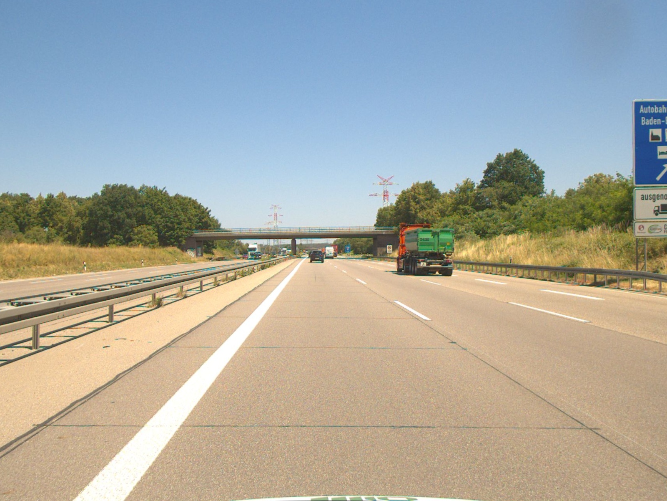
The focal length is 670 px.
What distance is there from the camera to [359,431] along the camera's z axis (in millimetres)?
5831

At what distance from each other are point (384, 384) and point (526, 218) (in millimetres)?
68168

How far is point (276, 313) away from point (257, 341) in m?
5.15

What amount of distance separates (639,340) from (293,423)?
8.48m

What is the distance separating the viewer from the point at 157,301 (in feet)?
60.5

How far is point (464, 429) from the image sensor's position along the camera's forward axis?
5.91 meters

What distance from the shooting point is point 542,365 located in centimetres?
930

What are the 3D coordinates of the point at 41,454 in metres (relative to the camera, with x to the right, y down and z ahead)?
(-2.20, 1.46, 5.05)

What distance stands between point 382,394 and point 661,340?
727 centimetres

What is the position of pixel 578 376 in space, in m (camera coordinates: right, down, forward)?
(3.08, 1.51, 8.49)

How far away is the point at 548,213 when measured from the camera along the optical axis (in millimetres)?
75243

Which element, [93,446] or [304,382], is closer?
[93,446]

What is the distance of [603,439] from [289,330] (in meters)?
7.98

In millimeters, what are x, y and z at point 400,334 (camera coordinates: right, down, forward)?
(1272, 1504, 12717)

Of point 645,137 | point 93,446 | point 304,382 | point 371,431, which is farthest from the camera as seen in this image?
point 645,137

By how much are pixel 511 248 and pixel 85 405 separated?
54712 millimetres

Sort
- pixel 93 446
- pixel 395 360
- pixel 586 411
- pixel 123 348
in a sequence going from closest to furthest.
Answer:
pixel 93 446 < pixel 586 411 < pixel 395 360 < pixel 123 348

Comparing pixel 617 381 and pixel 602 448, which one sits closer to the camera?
pixel 602 448

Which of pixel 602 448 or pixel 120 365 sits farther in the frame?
pixel 120 365

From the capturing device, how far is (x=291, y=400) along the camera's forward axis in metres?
6.94

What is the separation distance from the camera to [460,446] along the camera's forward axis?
17.7ft

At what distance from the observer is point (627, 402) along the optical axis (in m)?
7.11

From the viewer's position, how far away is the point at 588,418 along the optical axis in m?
6.35
